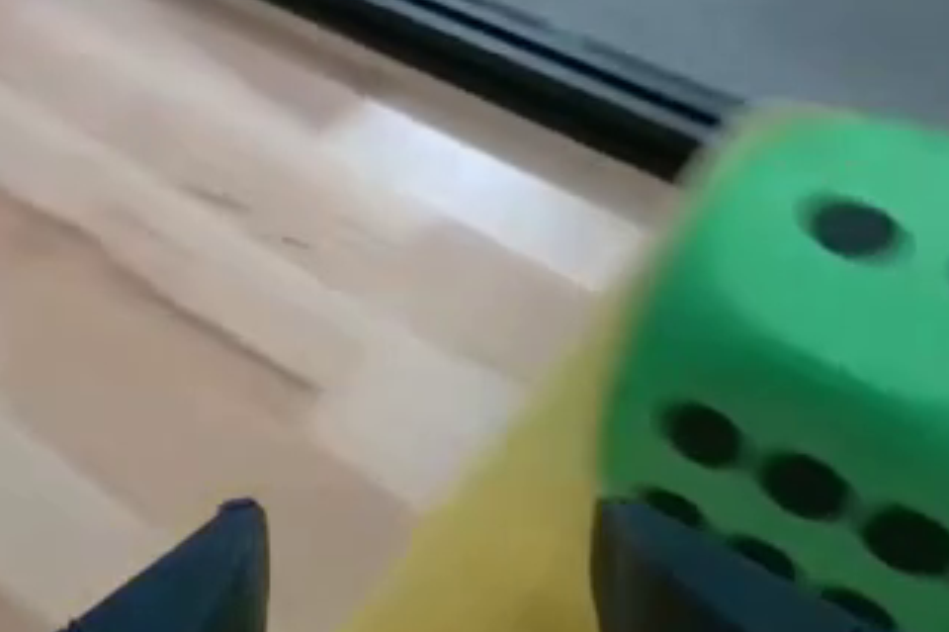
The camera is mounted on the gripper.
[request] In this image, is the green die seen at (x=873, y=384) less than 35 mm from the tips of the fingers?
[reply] no
